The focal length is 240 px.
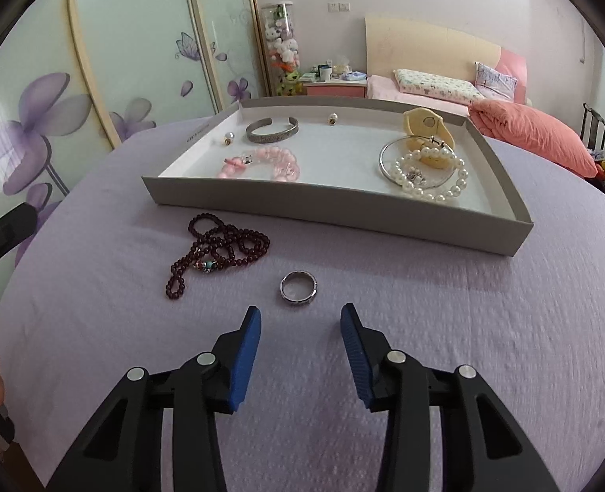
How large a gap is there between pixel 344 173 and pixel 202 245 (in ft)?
0.445

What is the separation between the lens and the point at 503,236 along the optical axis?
0.124 metres

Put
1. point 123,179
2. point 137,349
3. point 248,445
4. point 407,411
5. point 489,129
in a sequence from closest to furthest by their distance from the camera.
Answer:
point 407,411 < point 248,445 < point 137,349 < point 123,179 < point 489,129

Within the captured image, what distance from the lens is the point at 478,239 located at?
5.27 inches

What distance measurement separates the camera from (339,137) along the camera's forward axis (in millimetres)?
258

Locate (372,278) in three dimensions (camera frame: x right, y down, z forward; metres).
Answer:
(0.042, 0.019, 0.141)

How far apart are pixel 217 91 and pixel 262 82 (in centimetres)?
76.6

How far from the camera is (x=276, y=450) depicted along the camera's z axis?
0.084m

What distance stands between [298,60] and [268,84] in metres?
0.394

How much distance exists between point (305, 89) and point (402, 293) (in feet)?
6.297

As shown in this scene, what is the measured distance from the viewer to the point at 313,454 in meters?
0.082

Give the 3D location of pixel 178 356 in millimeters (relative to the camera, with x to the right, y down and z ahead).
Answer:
(-72, 64, 118)

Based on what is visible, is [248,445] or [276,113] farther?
[276,113]

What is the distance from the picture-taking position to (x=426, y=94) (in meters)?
1.239

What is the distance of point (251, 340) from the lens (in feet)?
0.324

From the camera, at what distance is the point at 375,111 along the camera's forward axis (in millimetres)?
273
